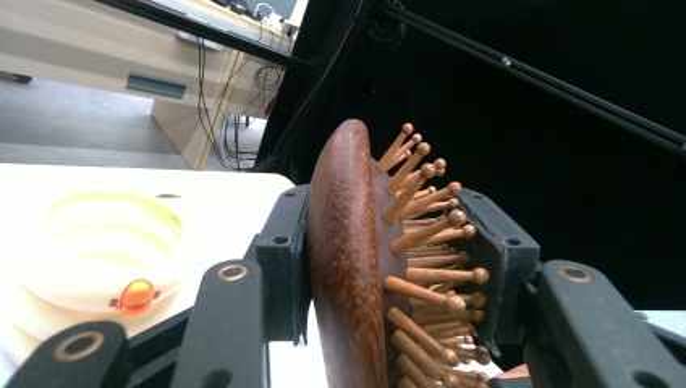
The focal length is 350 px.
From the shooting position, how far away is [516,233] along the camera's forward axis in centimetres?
8.4

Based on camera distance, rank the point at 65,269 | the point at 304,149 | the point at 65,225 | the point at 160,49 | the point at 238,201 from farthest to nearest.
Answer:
the point at 304,149 → the point at 160,49 → the point at 238,201 → the point at 65,225 → the point at 65,269

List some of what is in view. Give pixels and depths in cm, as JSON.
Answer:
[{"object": "pins", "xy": [432, 243], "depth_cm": 9.2}, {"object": "small orange bead", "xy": [135, 295], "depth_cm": 20.0}]

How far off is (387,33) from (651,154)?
0.96 meters

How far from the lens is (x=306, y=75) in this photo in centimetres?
140.5

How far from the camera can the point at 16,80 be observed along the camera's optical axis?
1.63m

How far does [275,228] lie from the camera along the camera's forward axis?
3.43 inches

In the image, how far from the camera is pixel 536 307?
0.07m

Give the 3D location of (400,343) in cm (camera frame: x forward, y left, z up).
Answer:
(8.3, -1.3, -3.5)

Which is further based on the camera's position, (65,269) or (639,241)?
(639,241)

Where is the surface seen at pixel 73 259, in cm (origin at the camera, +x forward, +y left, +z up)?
(19.0, 14.7, -3.6)

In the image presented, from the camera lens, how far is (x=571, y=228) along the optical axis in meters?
1.04

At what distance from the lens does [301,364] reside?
0.32 m

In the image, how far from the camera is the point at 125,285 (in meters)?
0.20

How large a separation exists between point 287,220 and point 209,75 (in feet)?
5.12

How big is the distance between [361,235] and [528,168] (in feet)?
3.87

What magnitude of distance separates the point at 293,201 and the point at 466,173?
121.8 centimetres

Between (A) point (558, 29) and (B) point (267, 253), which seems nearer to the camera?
(B) point (267, 253)
